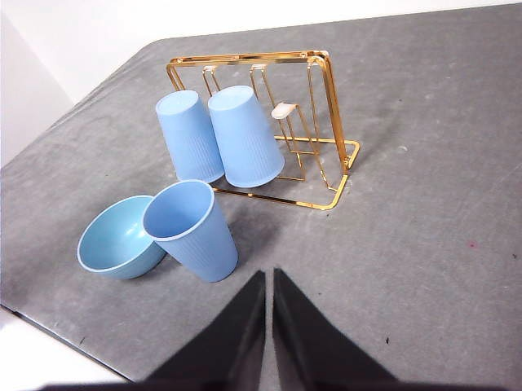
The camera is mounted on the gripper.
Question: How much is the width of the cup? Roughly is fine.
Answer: 7 cm.

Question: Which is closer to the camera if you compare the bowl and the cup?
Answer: The cup.

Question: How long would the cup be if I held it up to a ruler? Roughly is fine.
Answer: 12 cm.

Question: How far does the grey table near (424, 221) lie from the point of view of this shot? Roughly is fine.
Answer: 41 cm.

